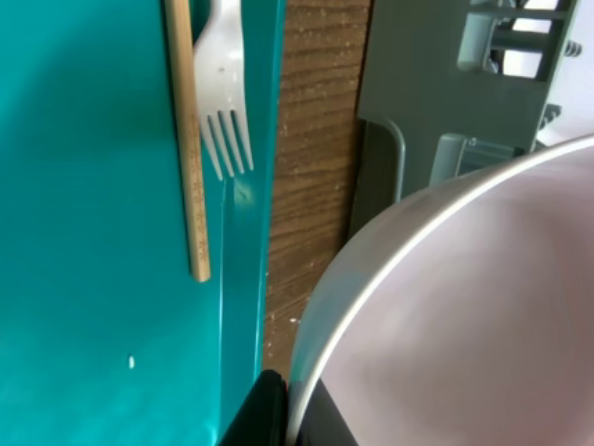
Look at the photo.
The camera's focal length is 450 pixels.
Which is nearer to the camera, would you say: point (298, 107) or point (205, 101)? point (205, 101)
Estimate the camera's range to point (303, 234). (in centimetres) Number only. 27.6
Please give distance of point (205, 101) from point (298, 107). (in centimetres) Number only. 7.7
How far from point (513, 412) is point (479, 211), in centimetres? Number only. 6.3
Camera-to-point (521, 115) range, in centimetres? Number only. 23.6
